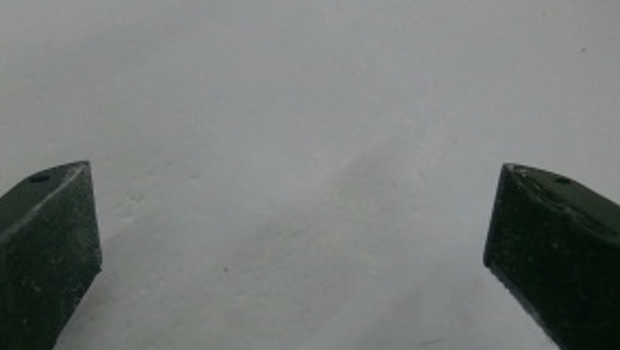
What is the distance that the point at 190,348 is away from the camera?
10.3 cm

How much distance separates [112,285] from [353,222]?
6.3cm

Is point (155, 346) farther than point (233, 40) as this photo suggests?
No

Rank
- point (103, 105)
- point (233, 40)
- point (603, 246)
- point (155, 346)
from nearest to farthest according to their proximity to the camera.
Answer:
point (603, 246) → point (155, 346) → point (103, 105) → point (233, 40)

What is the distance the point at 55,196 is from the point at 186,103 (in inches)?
2.31

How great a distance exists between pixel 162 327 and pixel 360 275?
0.051 metres

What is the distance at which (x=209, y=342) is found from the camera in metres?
0.104

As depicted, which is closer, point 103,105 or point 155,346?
point 155,346

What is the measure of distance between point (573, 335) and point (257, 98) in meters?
0.095

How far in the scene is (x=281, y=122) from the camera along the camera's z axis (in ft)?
0.444

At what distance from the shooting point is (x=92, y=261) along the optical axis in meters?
0.097

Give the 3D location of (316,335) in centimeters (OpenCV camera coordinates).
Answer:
(0.1, 3.9, 11.2)

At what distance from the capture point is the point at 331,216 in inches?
4.99

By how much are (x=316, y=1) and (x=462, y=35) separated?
0.052 m

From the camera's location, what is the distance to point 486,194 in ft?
0.469

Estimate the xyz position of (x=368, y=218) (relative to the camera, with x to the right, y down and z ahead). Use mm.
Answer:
(16, 12, 130)

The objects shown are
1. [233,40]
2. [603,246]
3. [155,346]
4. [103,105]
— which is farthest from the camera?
[233,40]

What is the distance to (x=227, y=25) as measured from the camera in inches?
5.71

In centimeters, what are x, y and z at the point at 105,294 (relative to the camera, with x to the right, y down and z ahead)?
(-4.7, 2.7, 10.3)

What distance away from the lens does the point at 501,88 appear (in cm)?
16.3

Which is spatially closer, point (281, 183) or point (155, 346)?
point (155, 346)

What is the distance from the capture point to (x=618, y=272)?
68 millimetres

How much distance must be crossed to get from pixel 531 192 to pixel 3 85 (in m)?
0.126
